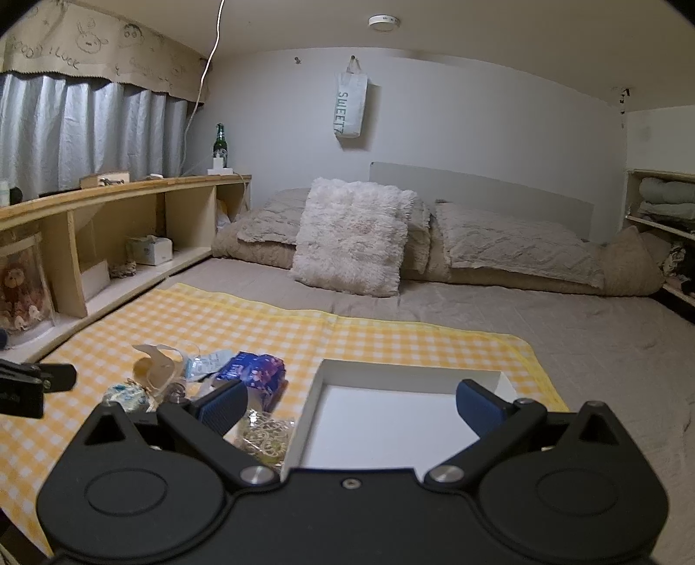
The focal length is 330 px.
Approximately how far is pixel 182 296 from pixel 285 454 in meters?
0.606

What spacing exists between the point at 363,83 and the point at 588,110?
1.137m

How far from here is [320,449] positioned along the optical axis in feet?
1.305

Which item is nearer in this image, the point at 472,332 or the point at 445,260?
the point at 472,332

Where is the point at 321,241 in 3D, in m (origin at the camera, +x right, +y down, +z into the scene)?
(-0.100, -0.186, 0.994)

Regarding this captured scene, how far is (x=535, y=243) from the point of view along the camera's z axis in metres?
1.085

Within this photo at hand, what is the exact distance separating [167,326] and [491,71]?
1604 millimetres

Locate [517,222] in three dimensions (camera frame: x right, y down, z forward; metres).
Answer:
(0.681, -0.328, 1.195)

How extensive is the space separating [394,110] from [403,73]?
192mm

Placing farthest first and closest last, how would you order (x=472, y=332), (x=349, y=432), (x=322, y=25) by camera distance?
(x=322, y=25)
(x=472, y=332)
(x=349, y=432)

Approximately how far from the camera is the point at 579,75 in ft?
3.016

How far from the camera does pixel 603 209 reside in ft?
4.122

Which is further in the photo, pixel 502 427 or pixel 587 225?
pixel 587 225

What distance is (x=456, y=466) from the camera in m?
0.062

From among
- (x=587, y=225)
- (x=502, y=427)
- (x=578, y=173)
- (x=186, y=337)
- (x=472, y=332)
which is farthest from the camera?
(x=587, y=225)

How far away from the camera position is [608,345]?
27.29 inches

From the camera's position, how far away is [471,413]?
0.119 metres

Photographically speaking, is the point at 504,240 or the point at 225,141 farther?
the point at 225,141

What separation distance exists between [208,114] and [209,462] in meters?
1.719

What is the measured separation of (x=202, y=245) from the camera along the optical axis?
1179 mm

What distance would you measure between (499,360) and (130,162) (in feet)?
4.578

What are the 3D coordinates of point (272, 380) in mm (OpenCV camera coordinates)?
(-127, 123, 487)

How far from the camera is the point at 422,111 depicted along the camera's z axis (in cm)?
123.4
